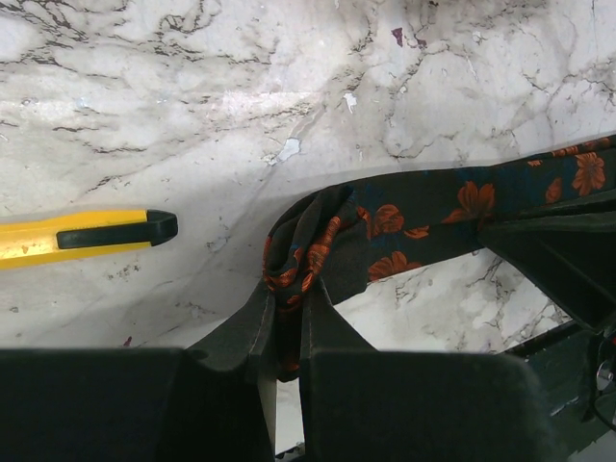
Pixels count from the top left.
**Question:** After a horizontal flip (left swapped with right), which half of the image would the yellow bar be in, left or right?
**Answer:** right

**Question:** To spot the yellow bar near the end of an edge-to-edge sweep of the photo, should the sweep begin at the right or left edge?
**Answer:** right

